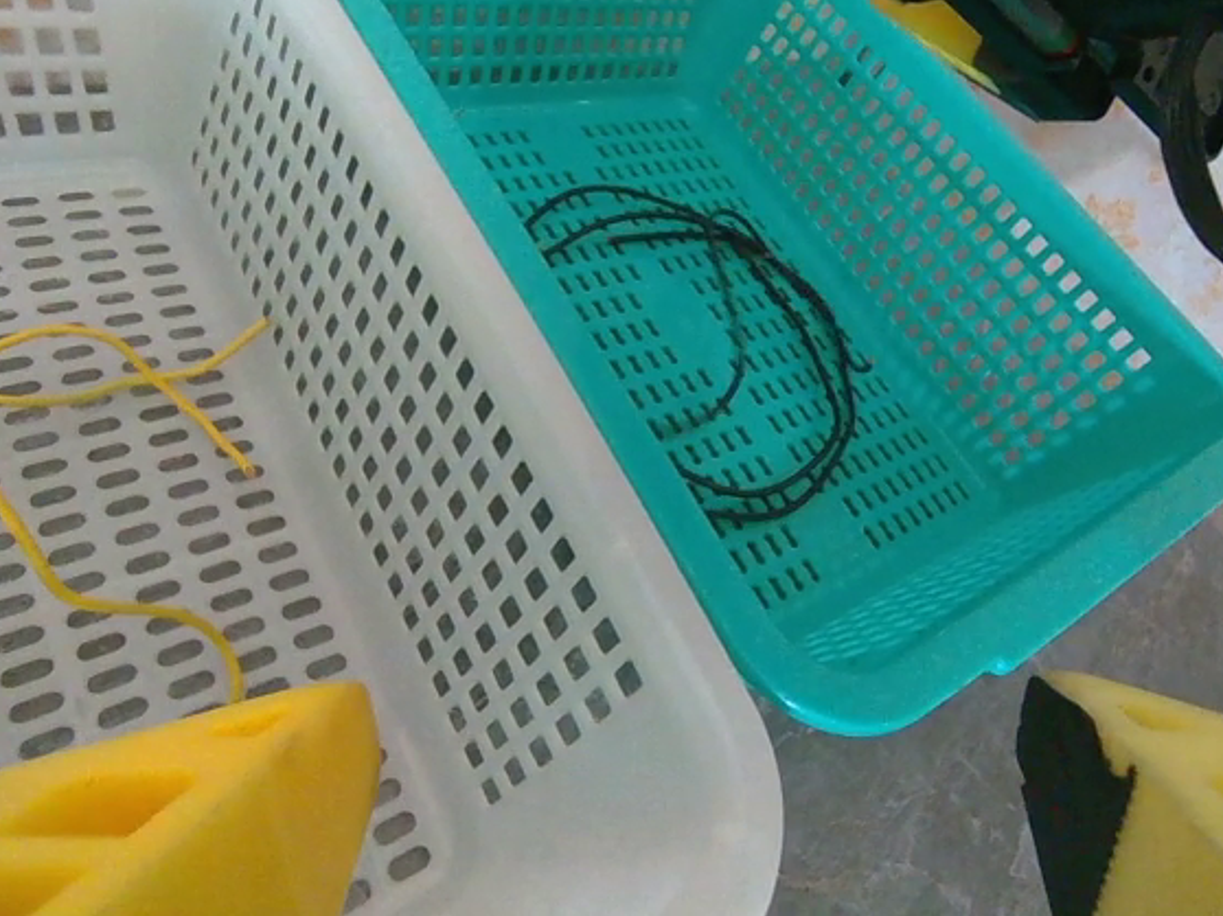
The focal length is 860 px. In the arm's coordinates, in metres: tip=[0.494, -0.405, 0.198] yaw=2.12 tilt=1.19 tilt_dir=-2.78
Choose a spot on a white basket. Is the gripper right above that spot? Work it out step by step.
White basket: pixel (209, 158)
Where the gripper would land: below the image
Error right in the image ~ -0.122 m
Error up in the image ~ 0.220 m
Image right, in the arm's axes = (cos(yaw), sin(yaw)) = (cos(2.12), sin(2.12)) = (-0.522, 0.853)
Image up, in the arm's axes = (-sin(yaw), cos(yaw)) = (-0.853, -0.522)
Move = error right * image right + error up * image up = -0.122 * (-0.522, 0.853) + 0.220 * (-0.853, -0.522) = (-0.124, -0.219) m
Target = tip + move = (0.494, -0.405) + (-0.124, -0.219) = (0.370, -0.624) m
Length of the move = sqrt((-0.124)**2 + (-0.219)**2) = 0.252 m
Lined up (within 0.02 m)? 0.252 >= 0.02, so no
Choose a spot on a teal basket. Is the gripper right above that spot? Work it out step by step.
Teal basket: pixel (575, 31)
Where the gripper would land: below the image
Error right in the image ~ -0.009 m
Error up in the image ~ 0.369 m
Image right, in the arm's axes = (cos(yaw), sin(yaw)) = (cos(2.12), sin(2.12)) = (-0.522, 0.853)
Image up, in the arm's axes = (-sin(yaw), cos(yaw)) = (-0.853, -0.522)
Move = error right * image right + error up * image up = -0.009 * (-0.522, 0.853) + 0.369 * (-0.853, -0.522) = (-0.310, -0.200) m
Target = tip + move = (0.494, -0.405) + (-0.310, -0.200) = (0.184, -0.605) m
Length of the move = sqrt((-0.310)**2 + (-0.200)**2) = 0.369 m
Lined up (within 0.02 m)? 0.369 >= 0.02, so no
